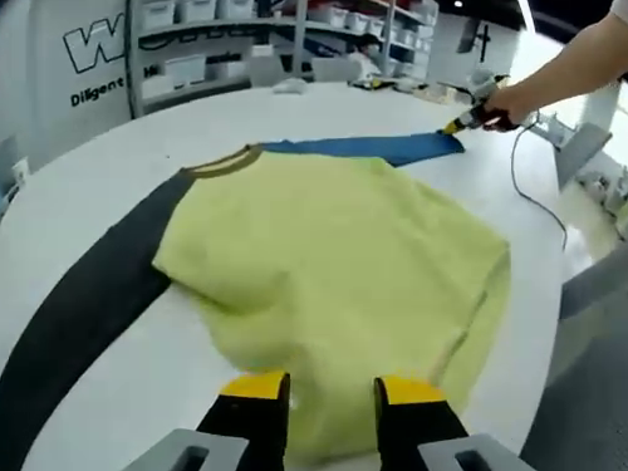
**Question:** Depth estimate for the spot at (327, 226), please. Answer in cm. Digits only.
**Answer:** 25.8

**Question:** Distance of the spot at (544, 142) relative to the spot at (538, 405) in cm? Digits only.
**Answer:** 161.3

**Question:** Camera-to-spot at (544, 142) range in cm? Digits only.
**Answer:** 103.0

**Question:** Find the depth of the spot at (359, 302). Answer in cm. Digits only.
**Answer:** 18.5

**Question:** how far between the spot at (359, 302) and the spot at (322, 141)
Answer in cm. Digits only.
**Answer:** 35.7

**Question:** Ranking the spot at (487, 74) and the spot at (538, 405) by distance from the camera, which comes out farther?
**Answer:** spot at (487, 74)

